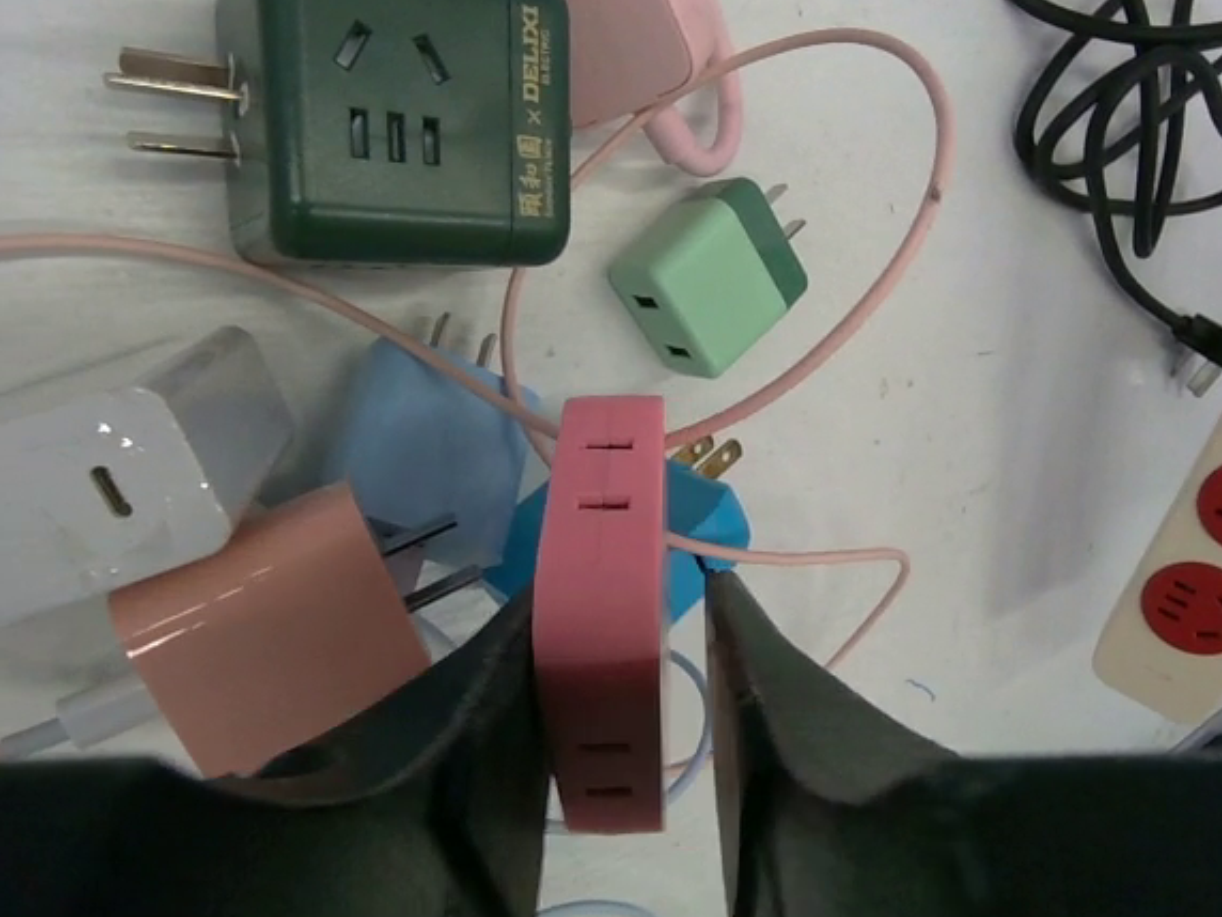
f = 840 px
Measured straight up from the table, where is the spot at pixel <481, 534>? 4.0 cm
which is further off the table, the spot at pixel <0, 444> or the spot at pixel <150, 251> The spot at pixel <0, 444>
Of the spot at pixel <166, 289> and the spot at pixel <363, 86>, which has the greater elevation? The spot at pixel <363, 86>
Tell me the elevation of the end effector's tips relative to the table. 9.1 cm
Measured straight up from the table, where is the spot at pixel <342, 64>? 5.7 cm
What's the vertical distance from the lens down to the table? 21.1 cm
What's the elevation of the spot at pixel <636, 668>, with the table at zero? 12.8 cm
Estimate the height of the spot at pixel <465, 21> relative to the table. 5.7 cm
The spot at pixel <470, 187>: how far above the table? 5.7 cm
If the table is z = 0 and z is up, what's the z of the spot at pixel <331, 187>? 5.7 cm
